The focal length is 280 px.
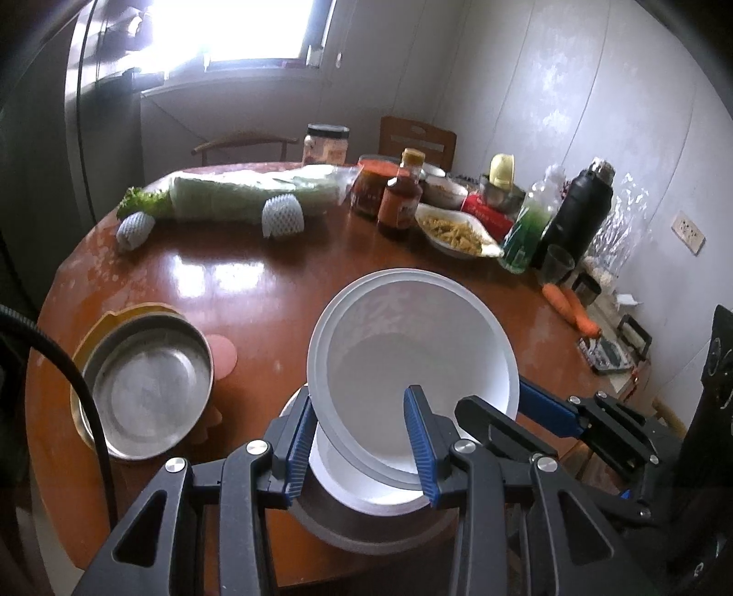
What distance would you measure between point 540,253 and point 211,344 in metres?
0.60

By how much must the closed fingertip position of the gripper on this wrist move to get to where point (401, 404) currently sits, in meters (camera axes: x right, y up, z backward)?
(0.021, -0.013, -0.025)

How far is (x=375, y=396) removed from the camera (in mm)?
155

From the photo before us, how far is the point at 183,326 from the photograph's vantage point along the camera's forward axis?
213mm

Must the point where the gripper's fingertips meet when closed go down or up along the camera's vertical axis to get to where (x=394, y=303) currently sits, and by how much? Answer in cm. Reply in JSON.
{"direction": "up", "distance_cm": 4.4}

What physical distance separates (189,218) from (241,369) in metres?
0.29

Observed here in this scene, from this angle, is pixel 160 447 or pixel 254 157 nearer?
pixel 160 447

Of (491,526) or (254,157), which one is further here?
(254,157)

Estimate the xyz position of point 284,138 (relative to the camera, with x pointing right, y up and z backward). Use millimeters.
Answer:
(-366, 840, -1064)

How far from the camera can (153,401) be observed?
0.18 meters

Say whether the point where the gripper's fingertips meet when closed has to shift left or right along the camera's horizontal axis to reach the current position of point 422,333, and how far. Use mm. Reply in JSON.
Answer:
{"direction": "right", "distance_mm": 36}

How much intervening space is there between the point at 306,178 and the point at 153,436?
1.357 feet

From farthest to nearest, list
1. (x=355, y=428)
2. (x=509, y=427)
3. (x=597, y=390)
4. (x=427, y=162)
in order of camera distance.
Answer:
(x=427, y=162)
(x=597, y=390)
(x=355, y=428)
(x=509, y=427)

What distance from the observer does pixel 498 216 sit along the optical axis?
516mm

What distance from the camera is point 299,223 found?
373mm

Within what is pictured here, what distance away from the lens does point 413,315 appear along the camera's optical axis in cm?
16.5

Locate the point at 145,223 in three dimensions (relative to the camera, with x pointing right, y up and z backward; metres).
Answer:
(-0.335, 0.148, -0.317)

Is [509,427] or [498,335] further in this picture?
[498,335]

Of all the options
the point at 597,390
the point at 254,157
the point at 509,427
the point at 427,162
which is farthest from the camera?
the point at 427,162

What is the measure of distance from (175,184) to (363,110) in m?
1.21

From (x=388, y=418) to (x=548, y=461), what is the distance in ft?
0.32

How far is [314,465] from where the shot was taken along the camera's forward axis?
0.15 metres

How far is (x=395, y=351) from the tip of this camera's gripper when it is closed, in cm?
4.5

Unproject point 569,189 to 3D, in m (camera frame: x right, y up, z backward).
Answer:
(0.415, 0.265, -0.410)

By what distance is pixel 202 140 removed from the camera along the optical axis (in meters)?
0.96

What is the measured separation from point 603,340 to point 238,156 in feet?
4.93

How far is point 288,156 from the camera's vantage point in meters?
1.17
